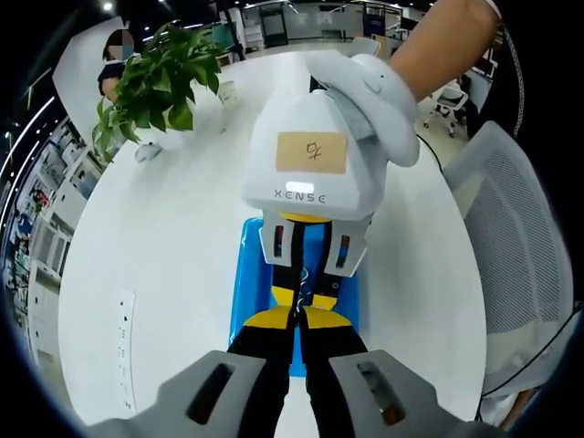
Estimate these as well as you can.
Input: Depth estimate for the container at x=249, y=273, please.
Options: 300 millimeters | 207 millimeters
Output: 207 millimeters
Input: Depth estimate for pixel x=248, y=66, please.
Options: 903 millimeters | 597 millimeters | 261 millimeters | 394 millimeters
Output: 903 millimeters
Input: Depth estimate for pixel x=201, y=343, please.
Options: 359 millimeters | 1242 millimeters | 193 millimeters | 668 millimeters
Output: 193 millimeters
Input: Depth estimate for pixel x=247, y=118, please.
Options: 461 millimeters | 1643 millimeters | 870 millimeters
Output: 461 millimeters
Input: Depth estimate for pixel x=254, y=230, please.
Options: 226 millimeters | 152 millimeters
Output: 226 millimeters
